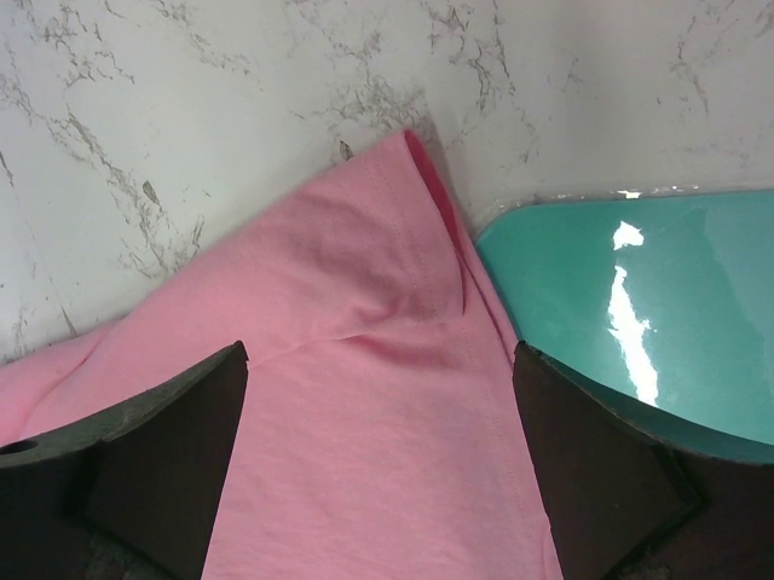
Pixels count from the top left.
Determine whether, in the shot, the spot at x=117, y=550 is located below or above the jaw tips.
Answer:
below
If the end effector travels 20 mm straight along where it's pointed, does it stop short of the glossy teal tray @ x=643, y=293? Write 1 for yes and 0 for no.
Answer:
1
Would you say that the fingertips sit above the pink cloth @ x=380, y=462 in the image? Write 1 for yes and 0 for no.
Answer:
1
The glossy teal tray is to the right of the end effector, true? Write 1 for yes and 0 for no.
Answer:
1
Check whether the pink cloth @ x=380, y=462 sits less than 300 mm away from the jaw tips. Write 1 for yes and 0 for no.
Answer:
1
